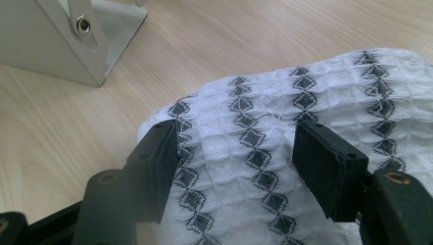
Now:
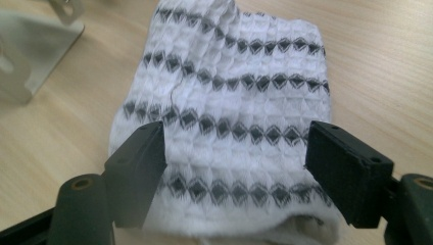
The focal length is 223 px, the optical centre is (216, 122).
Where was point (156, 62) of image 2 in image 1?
moved
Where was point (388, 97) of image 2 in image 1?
out of view
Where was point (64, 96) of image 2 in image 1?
[136, 84]
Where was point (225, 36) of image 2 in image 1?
moved
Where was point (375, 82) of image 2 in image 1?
out of view
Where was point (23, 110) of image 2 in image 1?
[96, 92]
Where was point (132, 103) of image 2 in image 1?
moved
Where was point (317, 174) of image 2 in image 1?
on the gripper
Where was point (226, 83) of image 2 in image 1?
moved
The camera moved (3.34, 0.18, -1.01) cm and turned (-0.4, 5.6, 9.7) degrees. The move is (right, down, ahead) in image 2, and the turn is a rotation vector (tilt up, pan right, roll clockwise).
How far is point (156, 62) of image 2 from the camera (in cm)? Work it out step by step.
In image 1: it moved, so can't triangulate
Depth by eye ≈ 15.0 cm
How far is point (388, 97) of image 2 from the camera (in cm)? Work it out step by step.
In image 1: out of view, so can't triangulate
Depth by eye ≈ 15.5 cm
